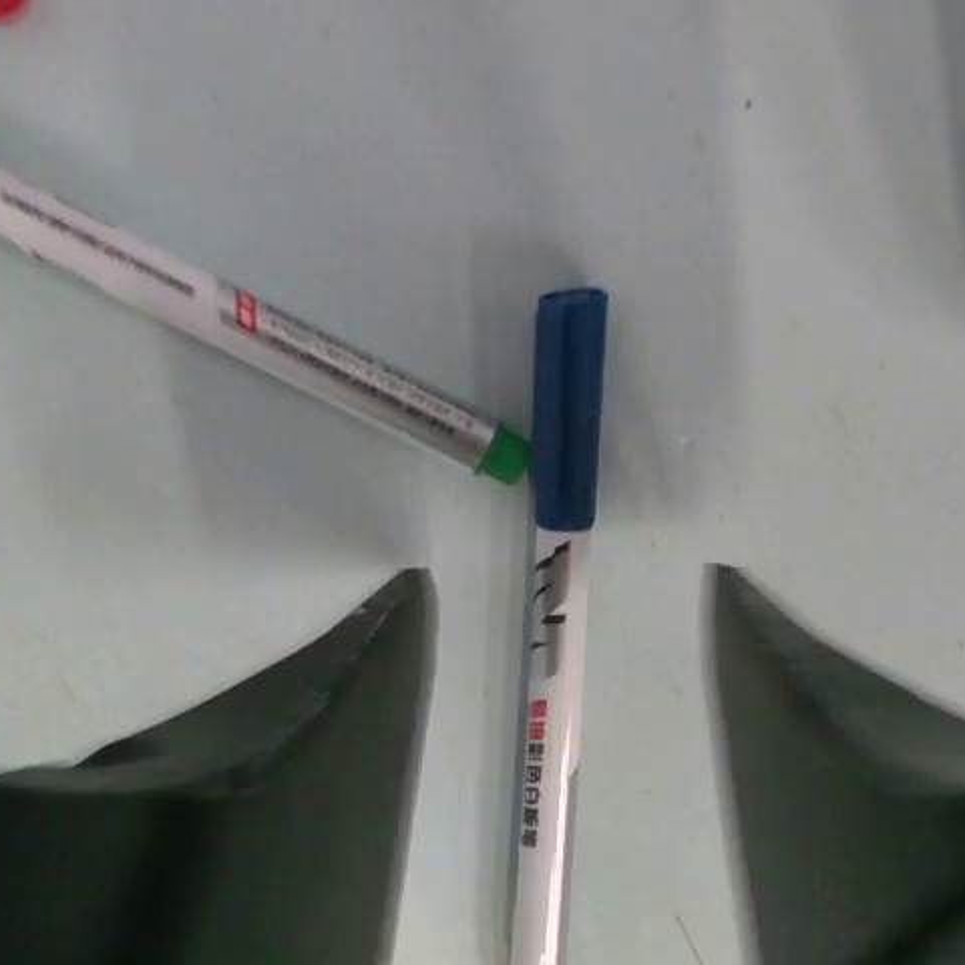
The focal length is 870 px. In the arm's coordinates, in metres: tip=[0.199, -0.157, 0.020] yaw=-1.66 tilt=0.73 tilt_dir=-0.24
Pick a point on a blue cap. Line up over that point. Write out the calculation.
Blue cap: pixel (573, 310)
Where the gripper would land: (560, 576)
Error right in the picture ≈ 0.002 m
Error up in the picture ≈ 0.048 m
Picture right, in the arm's axes = (cos(yaw), sin(yaw)) = (cos(-1.66), sin(-1.66)) = (-0.089, -0.996)
Picture up, in the arm's axes = (-sin(yaw), cos(yaw)) = (0.996, -0.089)
Move = error right × picture right + error up × picture up = 0.002 × (-0.089, -0.996) + 0.048 × (0.996, -0.089) = (0.048, -0.006) m
Target = tip + move = (0.199, -0.157) + (0.048, -0.006) = (0.247, -0.163) m
Length of the move = √(0.048² + (-0.006)²) = 0.048 m
Lined up to begin with (within 0.02 m)? 0.048 ≥ 0.02, so no
